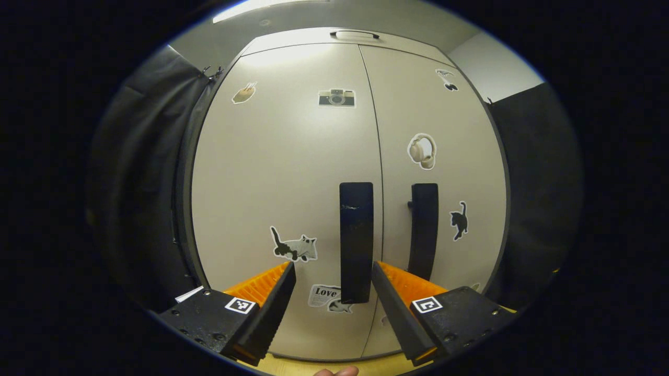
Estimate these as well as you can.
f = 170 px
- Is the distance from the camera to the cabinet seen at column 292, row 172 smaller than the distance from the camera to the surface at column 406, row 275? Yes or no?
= No.
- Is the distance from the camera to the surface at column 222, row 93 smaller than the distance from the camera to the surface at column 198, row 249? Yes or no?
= No.
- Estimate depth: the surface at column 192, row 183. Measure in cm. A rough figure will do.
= 17
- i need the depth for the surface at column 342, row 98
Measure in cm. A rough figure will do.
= 18
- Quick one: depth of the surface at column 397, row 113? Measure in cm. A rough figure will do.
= 18
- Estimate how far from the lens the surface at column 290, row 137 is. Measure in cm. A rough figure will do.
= 17
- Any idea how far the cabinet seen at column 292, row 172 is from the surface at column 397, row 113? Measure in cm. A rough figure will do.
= 15
